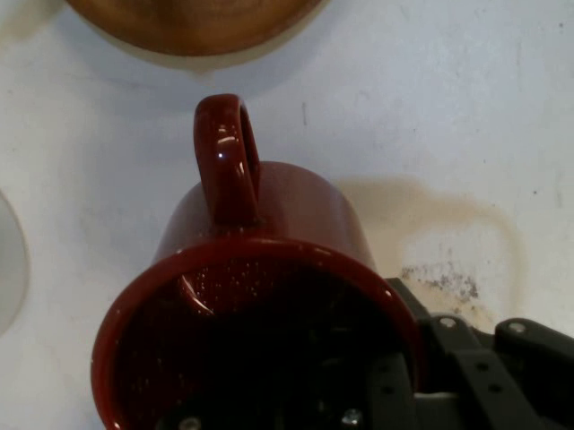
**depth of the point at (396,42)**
Around 9.3 inches.

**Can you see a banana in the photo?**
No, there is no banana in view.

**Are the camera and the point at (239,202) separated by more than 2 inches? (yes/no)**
yes

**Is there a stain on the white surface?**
Yes, the white surface has a stain on it.

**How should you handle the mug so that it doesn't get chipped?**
Grip it firmly but gently, and set it down softly.

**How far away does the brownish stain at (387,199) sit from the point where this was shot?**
I'd say 9.7 inches.

